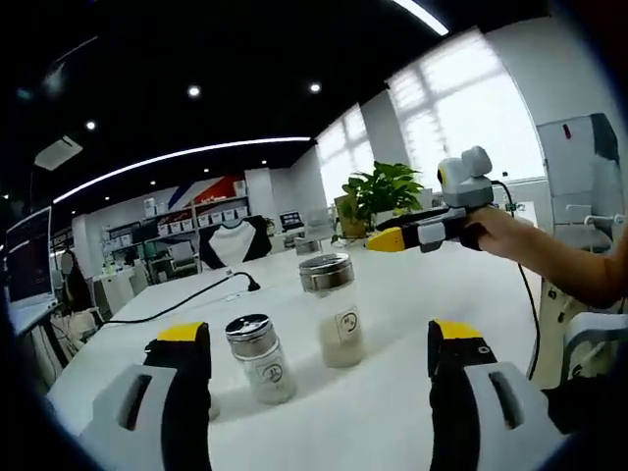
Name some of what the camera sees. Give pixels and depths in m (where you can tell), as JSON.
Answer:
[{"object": "white table", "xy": [412, 294], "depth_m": 0.337}, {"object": "chair", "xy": [586, 323]}, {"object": "black cable", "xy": [186, 299]}, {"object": "small shaker", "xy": [261, 359], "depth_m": 0.148}, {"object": "potted plant", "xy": [381, 191]}]

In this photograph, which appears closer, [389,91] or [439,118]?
[439,118]

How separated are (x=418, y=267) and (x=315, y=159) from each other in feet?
14.71

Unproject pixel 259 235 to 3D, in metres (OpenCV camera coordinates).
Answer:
(-0.374, 0.007, 1.225)

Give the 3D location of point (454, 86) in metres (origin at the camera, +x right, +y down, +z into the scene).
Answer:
(1.526, -1.674, 1.520)

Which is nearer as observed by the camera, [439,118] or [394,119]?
[439,118]

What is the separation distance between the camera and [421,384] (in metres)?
0.14

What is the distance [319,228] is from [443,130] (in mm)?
1998

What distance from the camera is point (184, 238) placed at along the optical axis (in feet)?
14.10

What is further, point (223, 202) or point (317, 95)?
point (223, 202)

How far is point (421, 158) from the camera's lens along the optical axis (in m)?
2.28

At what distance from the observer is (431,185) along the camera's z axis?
2.27m

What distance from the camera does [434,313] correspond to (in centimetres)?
25.6

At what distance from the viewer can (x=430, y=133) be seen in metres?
2.06

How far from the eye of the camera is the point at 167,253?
4.07m

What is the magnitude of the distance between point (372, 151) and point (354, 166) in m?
0.55

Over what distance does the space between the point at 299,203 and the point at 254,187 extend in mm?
1348

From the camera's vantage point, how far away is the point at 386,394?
0.14 meters
